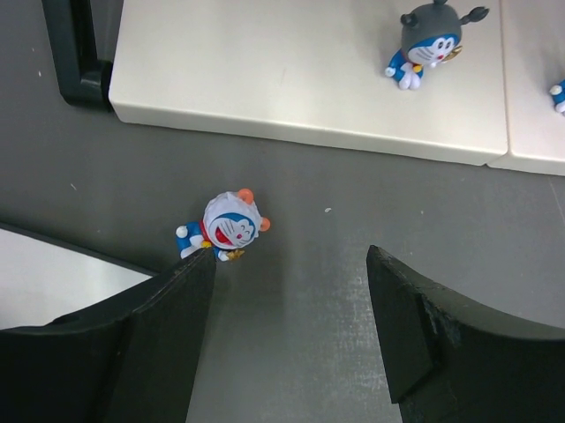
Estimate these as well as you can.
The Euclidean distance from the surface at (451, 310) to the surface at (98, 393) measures 7.6 centimeters.
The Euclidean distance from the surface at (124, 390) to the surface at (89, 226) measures 13.8 centimeters.
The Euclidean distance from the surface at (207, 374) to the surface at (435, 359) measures 14.1 centimeters.
